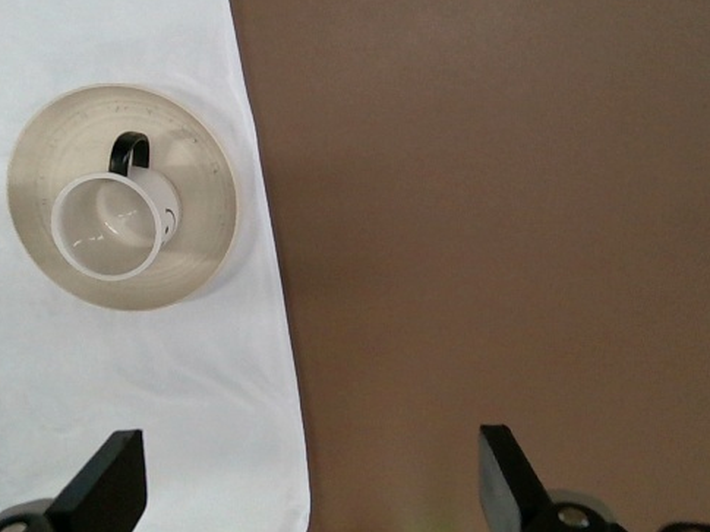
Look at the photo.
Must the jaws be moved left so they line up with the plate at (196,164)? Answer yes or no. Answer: Yes
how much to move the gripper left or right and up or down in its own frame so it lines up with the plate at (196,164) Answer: Left: 13.9 cm, up: 8.0 cm
